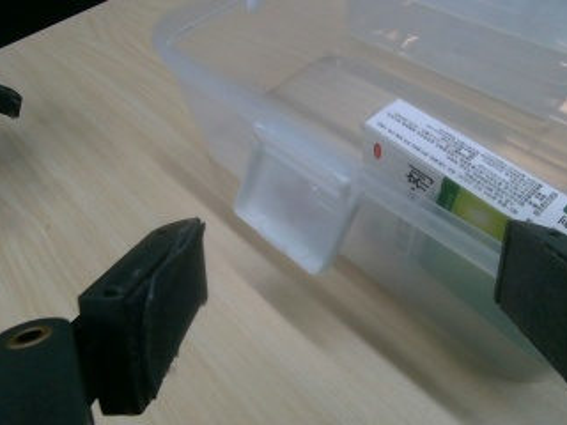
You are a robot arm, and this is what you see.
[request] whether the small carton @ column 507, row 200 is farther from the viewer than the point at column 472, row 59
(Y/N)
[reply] N
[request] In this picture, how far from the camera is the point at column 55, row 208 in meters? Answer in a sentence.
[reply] From the lens, the point at column 55, row 208 is about 0.323m away.
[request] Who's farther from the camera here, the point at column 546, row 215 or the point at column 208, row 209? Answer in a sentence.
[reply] For the point at column 546, row 215 versus the point at column 208, row 209, the deeper object is the point at column 208, row 209.
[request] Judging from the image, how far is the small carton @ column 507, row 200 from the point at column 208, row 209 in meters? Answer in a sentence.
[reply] The 3D distance between the small carton @ column 507, row 200 and the point at column 208, row 209 comes to 0.210m.
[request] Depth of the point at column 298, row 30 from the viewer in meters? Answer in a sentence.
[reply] Seen from the camera, the point at column 298, row 30 lies at a depth of 0.354m.
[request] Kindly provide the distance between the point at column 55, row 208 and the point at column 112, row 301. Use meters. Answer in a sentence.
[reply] In the real scene, the point at column 55, row 208 and the point at column 112, row 301 are separated by 0.302m, point to point.
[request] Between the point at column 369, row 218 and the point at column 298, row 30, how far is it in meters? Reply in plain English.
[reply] Straight-line distance, the point at column 298, row 30 to the point at column 369, row 218: 0.231m.
